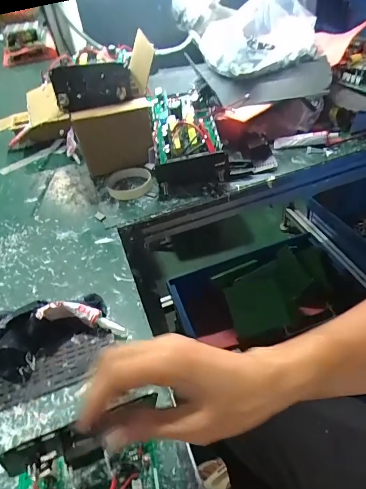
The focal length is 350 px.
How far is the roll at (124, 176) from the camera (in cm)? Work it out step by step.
Edges: (106, 183), (152, 183)
Actual size ≈ 8.8 cm
Size in pixels = 152 − 106 = 46 px
Depth = focal length × actual size ÷ size in pixels = 350 × 8.8 ÷ 46 = 67.0 cm
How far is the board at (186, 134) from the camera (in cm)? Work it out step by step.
Edges: (194, 88), (194, 184)
Actual size ≈ 19.0 cm
Size in pixels = 184 − 88 = 96 px
Depth = focal length × actual size ÷ size in pixels = 350 × 19.0 ÷ 96 = 69.3 cm
